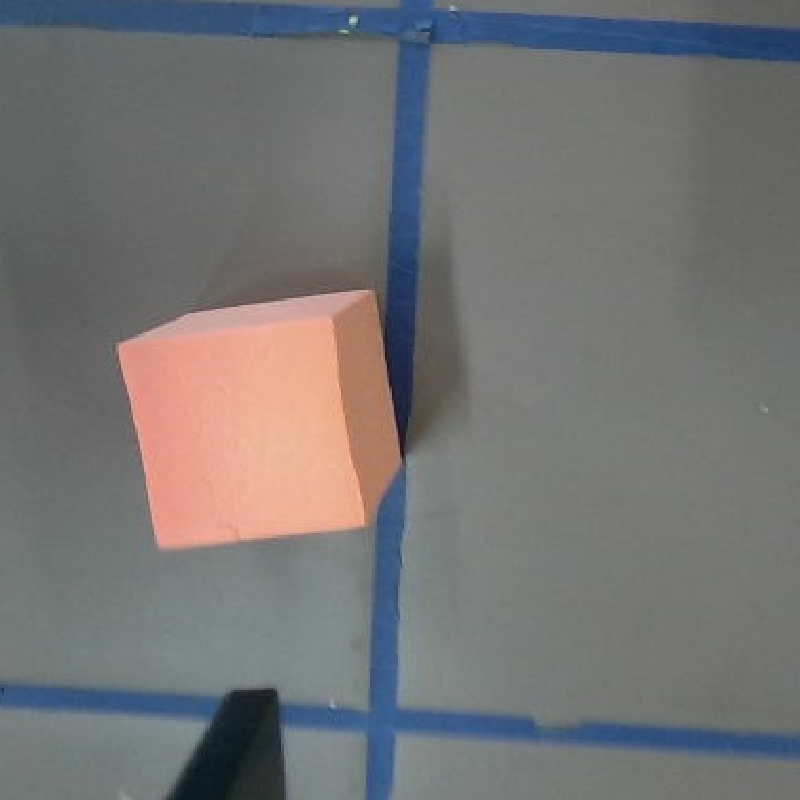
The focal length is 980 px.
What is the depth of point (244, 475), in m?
0.268
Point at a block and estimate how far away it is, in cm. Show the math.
Location: (259, 401)
Edge pixels: (140, 440), (391, 403)
Span in the image = √((391 - 140)² + (440 - 403)²) = 254 px
Real span ≈ 7.5 cm
Distance from the camera = focal length × real span / span in the image = 980 × 7.5 / 254 = 28.9 cm
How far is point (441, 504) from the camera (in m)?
0.331
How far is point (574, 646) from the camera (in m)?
0.339
